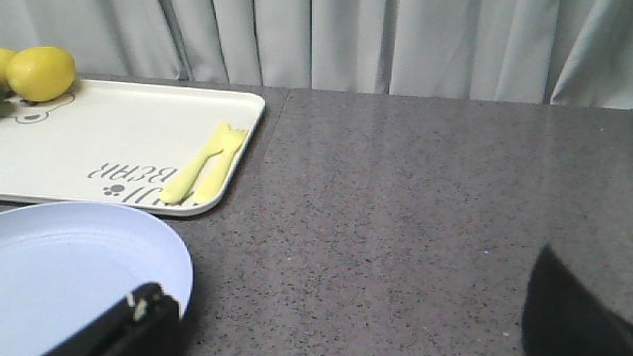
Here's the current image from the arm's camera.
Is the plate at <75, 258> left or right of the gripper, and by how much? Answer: 21.9 cm left
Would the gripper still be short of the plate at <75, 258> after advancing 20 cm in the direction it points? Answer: yes
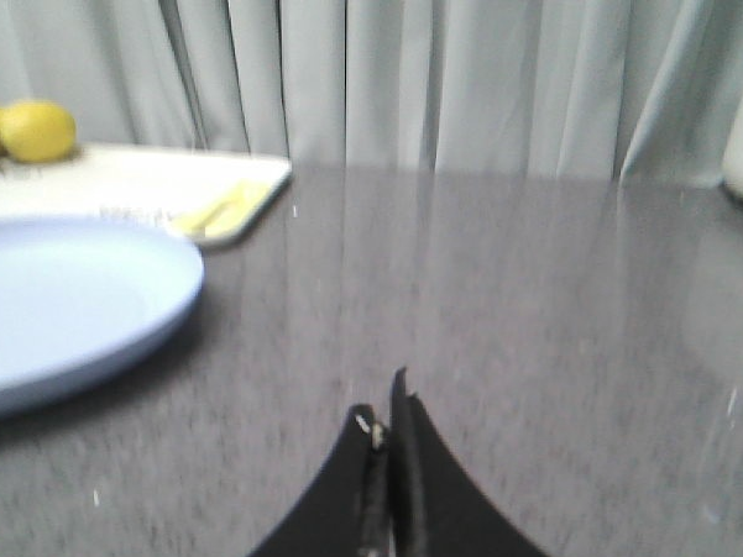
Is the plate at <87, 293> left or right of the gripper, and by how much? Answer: 19.2 cm left
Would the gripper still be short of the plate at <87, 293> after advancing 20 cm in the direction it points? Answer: yes
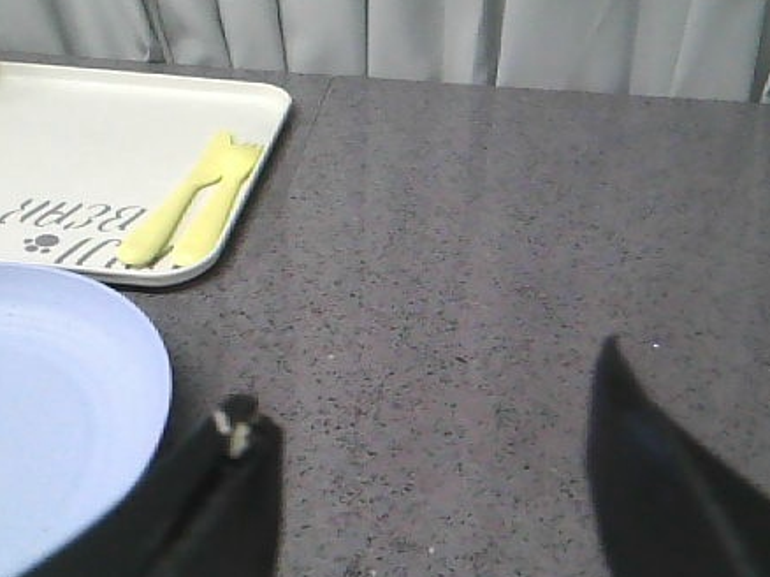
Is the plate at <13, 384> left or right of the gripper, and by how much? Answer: 19.6 cm left
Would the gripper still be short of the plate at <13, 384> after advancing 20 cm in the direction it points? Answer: yes
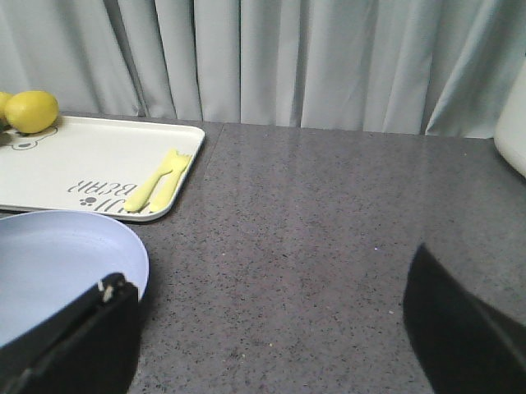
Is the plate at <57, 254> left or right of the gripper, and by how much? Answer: 21.8 cm left
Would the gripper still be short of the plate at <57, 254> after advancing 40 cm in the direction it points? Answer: no
